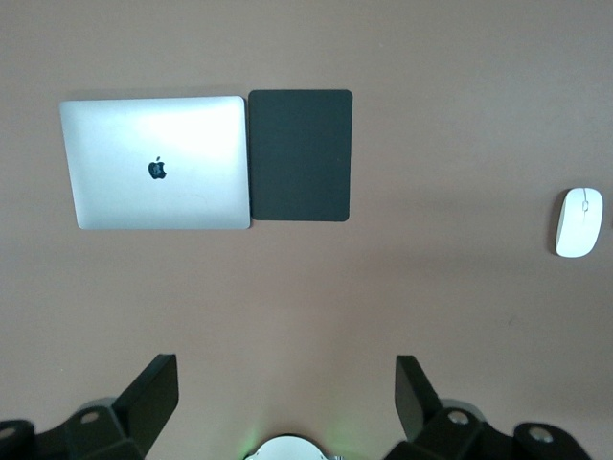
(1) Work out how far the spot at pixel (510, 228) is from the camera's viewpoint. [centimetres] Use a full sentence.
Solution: The depth of the spot at pixel (510, 228) is 61.0 centimetres.
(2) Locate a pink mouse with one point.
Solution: No pink mouse in view, so I can't say.
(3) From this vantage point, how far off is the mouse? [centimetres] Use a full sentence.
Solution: The camera is separated from the mouse by 57.9 centimetres.
